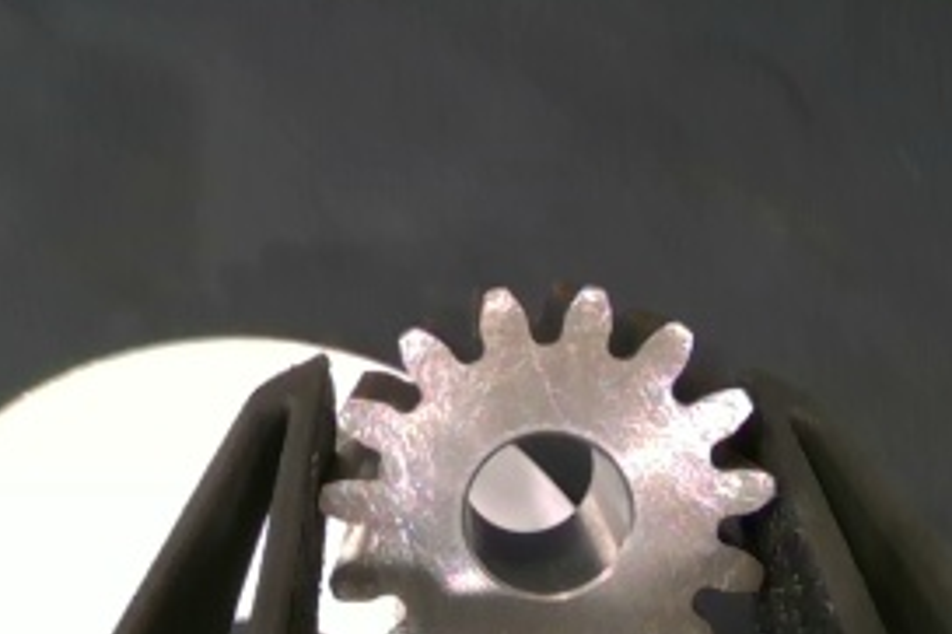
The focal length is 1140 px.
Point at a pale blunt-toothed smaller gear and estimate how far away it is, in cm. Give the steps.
Location: (547, 600)
Edges: (334, 518), (764, 502)
Apparent span = √((764 - 334)² + (518 - 502)²) = 430 px
True span ≈ 4.0 cm
Depth = focal length · true span / apparent span = 1140 · 4.0 / 430 = 10.6 cm
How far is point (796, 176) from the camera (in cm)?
19.6
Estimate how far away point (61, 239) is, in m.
0.20
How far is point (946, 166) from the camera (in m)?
0.20
